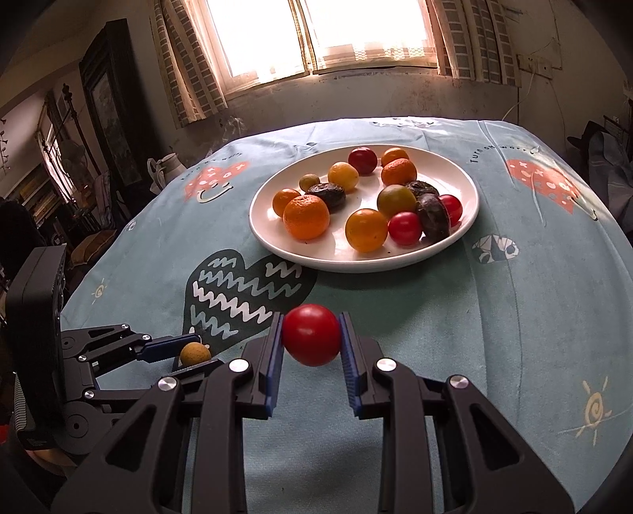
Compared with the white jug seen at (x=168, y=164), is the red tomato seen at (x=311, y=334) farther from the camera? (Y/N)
N
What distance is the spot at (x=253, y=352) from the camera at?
That's 8.7 centimetres.
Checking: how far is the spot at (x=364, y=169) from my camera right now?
About 31.5 centimetres from the camera.
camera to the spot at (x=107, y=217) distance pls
Its depth is about 137.7 centimetres.
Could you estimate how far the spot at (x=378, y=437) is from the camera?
Estimated at 10.6 centimetres.
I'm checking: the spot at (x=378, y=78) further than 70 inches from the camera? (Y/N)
N
